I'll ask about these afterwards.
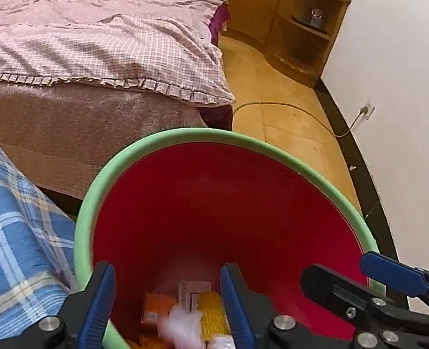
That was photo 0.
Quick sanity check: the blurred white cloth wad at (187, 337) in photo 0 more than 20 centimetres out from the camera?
Yes

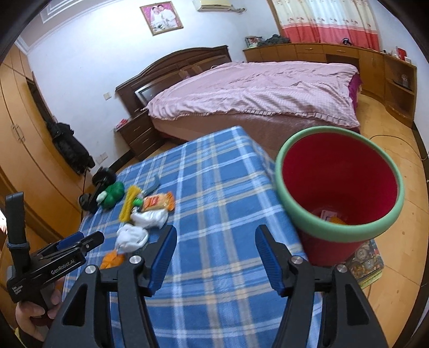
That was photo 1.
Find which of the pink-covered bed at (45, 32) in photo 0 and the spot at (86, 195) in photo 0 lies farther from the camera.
The pink-covered bed at (45, 32) in photo 0

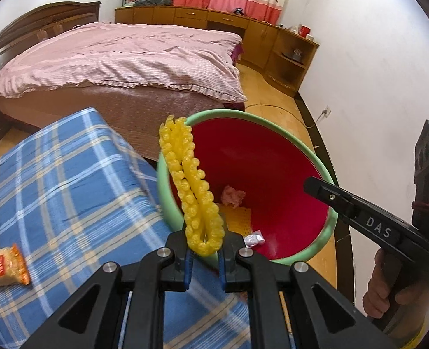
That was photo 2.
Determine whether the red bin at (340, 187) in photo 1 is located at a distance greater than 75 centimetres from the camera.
No

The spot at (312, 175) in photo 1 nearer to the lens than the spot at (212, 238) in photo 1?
No

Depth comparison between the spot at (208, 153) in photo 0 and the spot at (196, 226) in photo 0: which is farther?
The spot at (196, 226) in photo 0

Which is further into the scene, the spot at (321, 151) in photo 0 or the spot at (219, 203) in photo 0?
The spot at (321, 151) in photo 0

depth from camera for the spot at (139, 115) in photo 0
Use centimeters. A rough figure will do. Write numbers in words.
Fifty-six centimetres

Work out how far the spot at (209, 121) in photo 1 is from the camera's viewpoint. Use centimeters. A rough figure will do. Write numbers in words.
One hundred two centimetres

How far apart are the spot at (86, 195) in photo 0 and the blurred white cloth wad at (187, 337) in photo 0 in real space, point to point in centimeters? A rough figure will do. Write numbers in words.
Twenty centimetres

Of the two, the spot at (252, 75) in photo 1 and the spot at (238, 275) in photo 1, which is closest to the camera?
The spot at (238, 275) in photo 1

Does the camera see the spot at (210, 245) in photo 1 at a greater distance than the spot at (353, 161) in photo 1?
No

